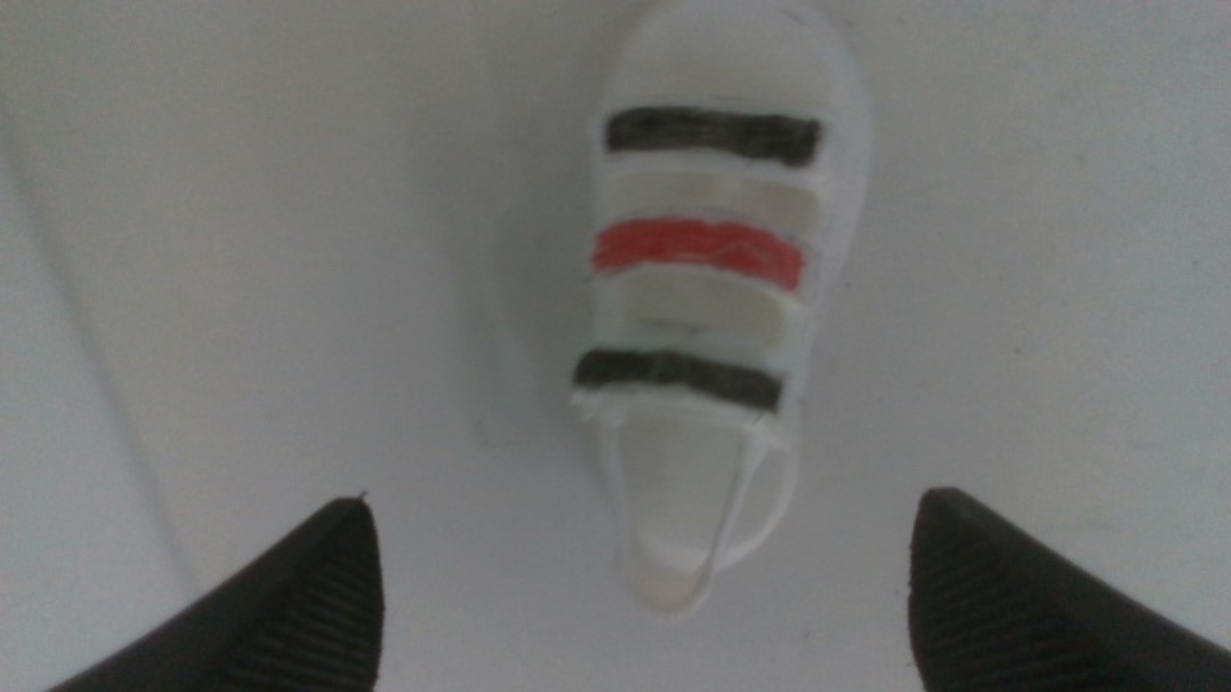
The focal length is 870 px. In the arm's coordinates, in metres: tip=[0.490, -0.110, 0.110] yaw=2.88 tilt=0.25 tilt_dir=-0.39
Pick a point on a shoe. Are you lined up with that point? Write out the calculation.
Shoe: at (703, 289)
Where the gripper would land: (697, 434)
Gap right in the picture ≈ 0.000 m
Gap up in the picture ≈ 0.026 m
Picture right, in the arm's axes = (cos(yaw), sin(yaw)) = (cos(2.88), sin(2.88)) = (-0.966, 0.259)
Picture up, in the arm's axes = (-sin(yaw), cos(yaw)) = (-0.259, -0.966)
Move = gap right * picture right + gap up * picture up = 0.000 * (-0.966, 0.259) + 0.026 * (-0.259, -0.966) = (-0.007, -0.025) m
Goal = tip + move = (0.490, -0.110) + (-0.007, -0.025) = (0.483, -0.135) m
Length of the move = sqrt((-0.007)^2 + (-0.025)^2) = 0.026 m
Lined up (within 0.02 m)? 0.026 >= 0.02, so no
